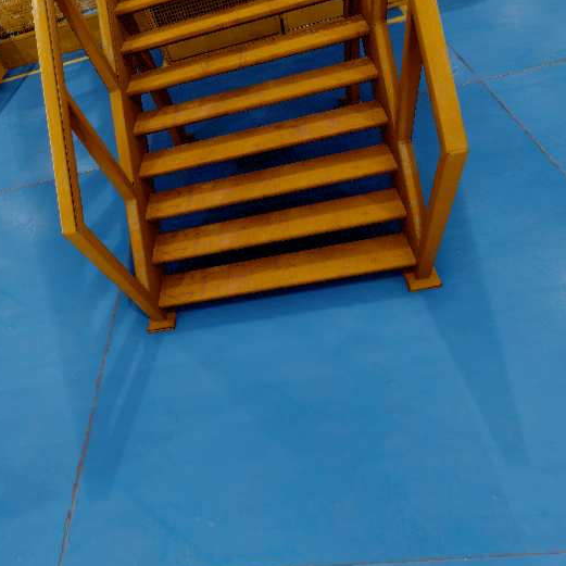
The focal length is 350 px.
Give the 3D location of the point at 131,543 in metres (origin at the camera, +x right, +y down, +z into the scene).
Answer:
(-0.90, 1.54, 2.14)

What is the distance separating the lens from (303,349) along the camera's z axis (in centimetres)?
259

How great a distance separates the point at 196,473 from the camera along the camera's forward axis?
2.28 m

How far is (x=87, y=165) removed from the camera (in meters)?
4.39

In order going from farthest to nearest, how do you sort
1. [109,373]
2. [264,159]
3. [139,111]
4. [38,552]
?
1. [264,159]
2. [139,111]
3. [109,373]
4. [38,552]

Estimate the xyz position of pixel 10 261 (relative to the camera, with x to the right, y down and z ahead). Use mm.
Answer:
(-3009, -246, 3650)

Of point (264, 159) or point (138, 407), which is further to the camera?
point (264, 159)

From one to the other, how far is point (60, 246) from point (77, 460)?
2264 millimetres

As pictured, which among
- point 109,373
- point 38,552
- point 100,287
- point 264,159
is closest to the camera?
point 38,552

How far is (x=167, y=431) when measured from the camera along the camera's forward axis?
2440 millimetres

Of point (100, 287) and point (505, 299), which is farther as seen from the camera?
point (100, 287)

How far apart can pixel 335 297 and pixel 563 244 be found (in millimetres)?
1712

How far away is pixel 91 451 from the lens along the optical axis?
2.45 m

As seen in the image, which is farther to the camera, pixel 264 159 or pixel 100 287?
pixel 264 159

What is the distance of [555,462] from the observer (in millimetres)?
2039

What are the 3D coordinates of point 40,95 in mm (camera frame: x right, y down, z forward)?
(-4488, -3485, 5933)

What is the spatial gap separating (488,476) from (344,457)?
30.0 inches

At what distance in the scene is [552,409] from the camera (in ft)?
7.10

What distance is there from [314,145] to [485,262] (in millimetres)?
2108

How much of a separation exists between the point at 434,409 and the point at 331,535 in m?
0.92

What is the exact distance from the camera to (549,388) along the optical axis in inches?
87.5

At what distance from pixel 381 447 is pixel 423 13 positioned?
7.83 feet

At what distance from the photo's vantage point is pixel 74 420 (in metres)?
2.59
